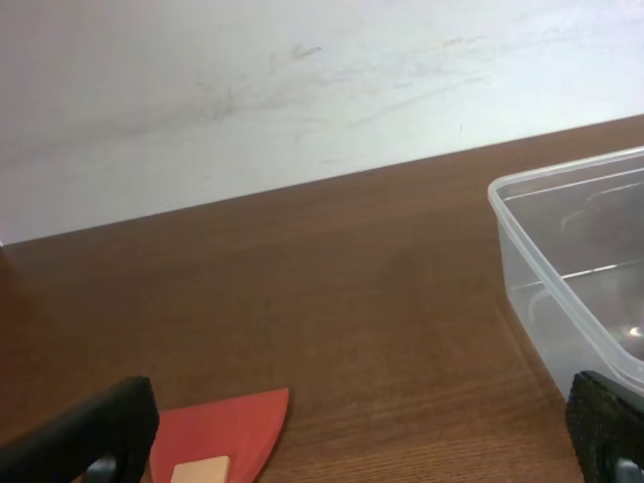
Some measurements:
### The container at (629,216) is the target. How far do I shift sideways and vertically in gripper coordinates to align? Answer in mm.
201 millimeters right, 55 millimeters down

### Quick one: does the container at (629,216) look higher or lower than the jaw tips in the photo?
higher

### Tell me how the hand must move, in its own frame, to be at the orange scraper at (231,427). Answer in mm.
88 millimeters left, 163 millimeters down, 132 millimeters forward

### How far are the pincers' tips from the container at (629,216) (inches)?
12 inches

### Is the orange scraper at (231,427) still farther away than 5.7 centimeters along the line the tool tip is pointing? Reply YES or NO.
YES

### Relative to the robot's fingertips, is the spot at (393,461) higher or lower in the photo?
lower

